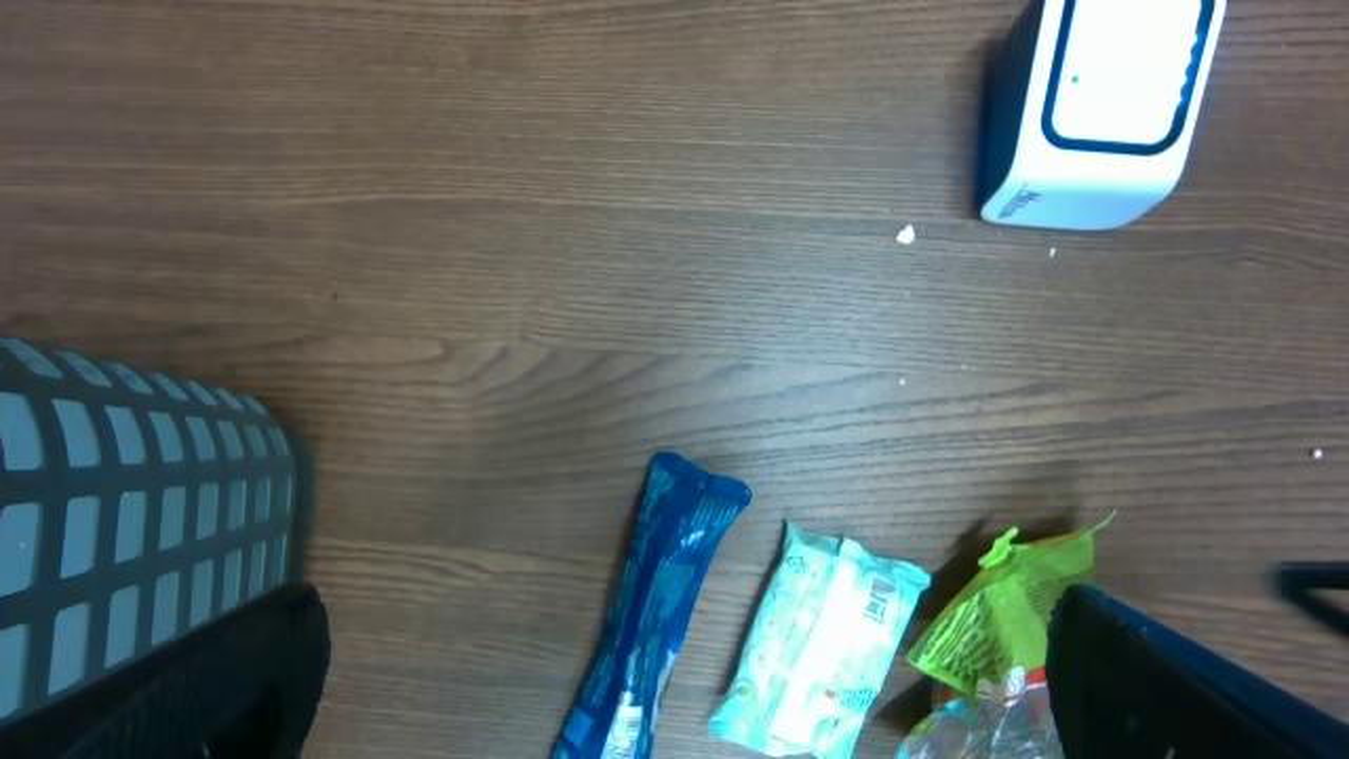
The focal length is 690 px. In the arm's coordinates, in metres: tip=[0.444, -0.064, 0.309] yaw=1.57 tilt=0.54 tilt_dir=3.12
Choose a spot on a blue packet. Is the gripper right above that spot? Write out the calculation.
Blue packet: pixel (696, 502)
Spot straight below the gripper: (668, 485)
Gap right in the image ~ 0.016 m
Gap up in the image ~ -0.009 m
Image right, in the arm's axes = (cos(yaw), sin(yaw)) = (cos(1.57), sin(1.57)) = (0.001, 1.000)
Image up, in the arm's axes = (-sin(yaw), cos(yaw)) = (-1.000, 0.001)
Move = gap right * image right + gap up * image up = 0.016 * (0.001, 1.000) + (-0.009) * (-1.000, 0.001) = (0.009, 0.016) m
New position = tip + move = (0.444, -0.064) + (0.009, 0.016) = (0.453, -0.048) m
Distance to move = sqrt(0.009**2 + 0.016**2) = 0.018 m
Lined up (within 0.02 m)? 0.018 < 0.02, so yes
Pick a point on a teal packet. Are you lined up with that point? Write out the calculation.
Teal packet: pixel (839, 599)
Spot straight below the gripper: (668, 485)
Gap right in the image ~ 0.094 m
Gap up in the image ~ -0.061 m
Image right, in the arm's axes = (cos(yaw), sin(yaw)) = (cos(1.57), sin(1.57)) = (0.001, 1.000)
Image up, in the arm's axes = (-sin(yaw), cos(yaw)) = (-1.000, 0.001)
Move = gap right * image right + gap up * image up = 0.094 * (0.001, 1.000) + (-0.061) * (-1.000, 0.001) = (0.061, 0.094) m
New position = tip + move = (0.444, -0.064) + (0.061, 0.094) = (0.505, 0.030) m
Distance to move = sqrt(0.061**2 + 0.094**2) = 0.112 m
Lined up (within 0.02 m)? 0.112 >= 0.02, so no
